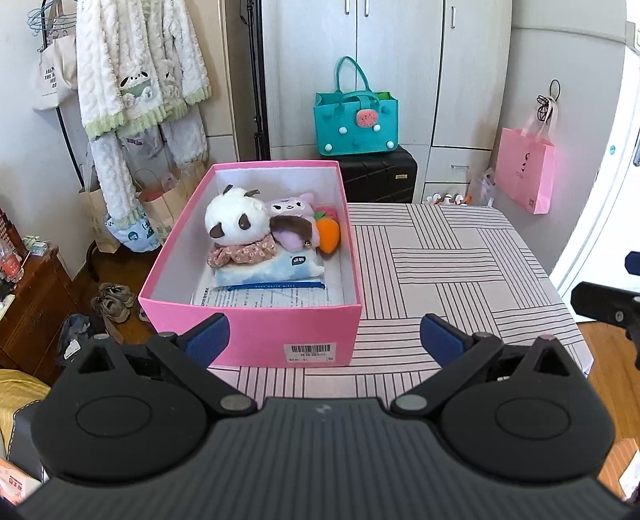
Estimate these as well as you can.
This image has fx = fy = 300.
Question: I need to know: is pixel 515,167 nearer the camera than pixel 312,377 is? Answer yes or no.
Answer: no

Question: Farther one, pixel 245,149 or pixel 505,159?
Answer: My answer is pixel 245,149.

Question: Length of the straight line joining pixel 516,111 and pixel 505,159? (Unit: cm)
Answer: The distance is about 25.3cm.

